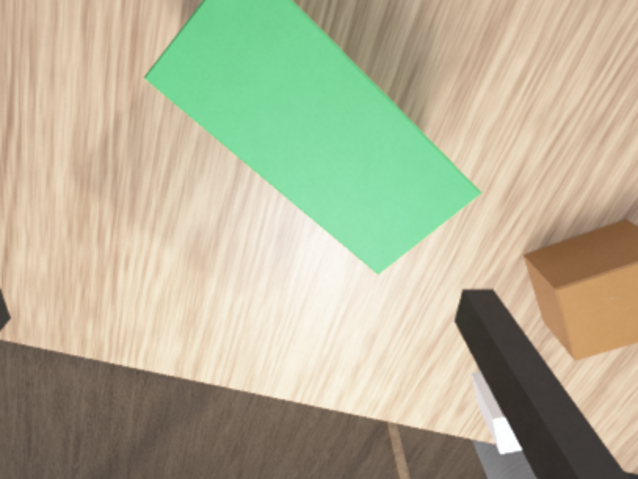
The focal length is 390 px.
viewer distance to point (x=69, y=320) - 27.7 cm.
point (x=192, y=454) camera distance - 172.5 cm.
true distance the block @ (x=308, y=119) to point (x=192, y=454) - 189.3 cm.
farther from viewpoint the block @ (x=308, y=119) vs point (x=320, y=335) - Point (x=320, y=335).
less depth (point (x=408, y=243) vs point (x=250, y=182)) - Point (x=408, y=243).
depth at point (x=43, y=22) - 17.3 cm.
camera-to-point (x=270, y=370) distance - 31.1 cm.
